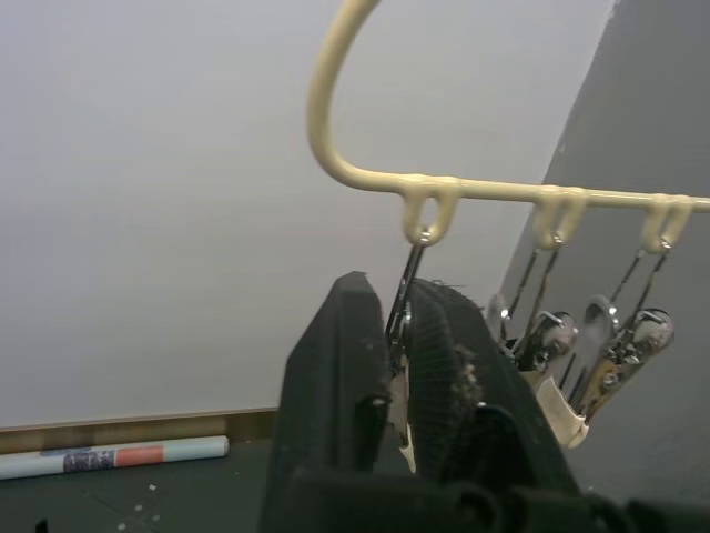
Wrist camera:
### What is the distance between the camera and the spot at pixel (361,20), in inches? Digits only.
3.8

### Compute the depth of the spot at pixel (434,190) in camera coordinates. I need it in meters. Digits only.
0.108

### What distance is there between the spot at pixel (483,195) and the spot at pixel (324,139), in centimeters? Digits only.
5.0

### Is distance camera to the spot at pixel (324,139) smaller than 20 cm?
Yes

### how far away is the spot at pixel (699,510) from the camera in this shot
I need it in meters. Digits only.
0.051

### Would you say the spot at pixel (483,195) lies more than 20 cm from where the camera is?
No

